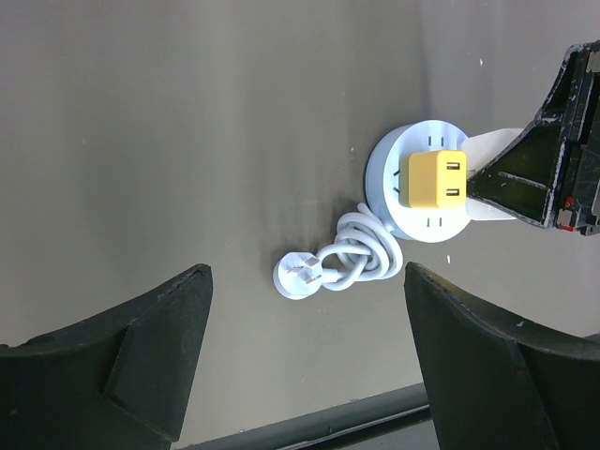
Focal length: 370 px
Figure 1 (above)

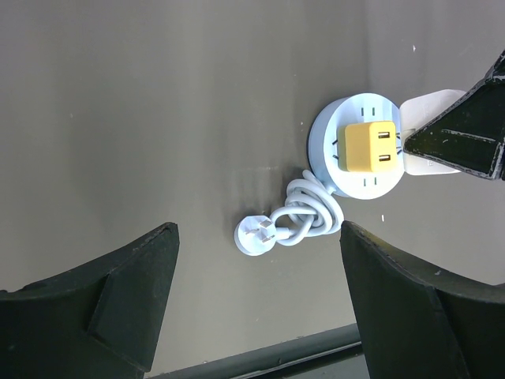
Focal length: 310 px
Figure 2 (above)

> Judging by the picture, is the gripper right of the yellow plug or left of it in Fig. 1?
left
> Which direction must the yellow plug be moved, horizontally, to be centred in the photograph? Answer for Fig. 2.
left
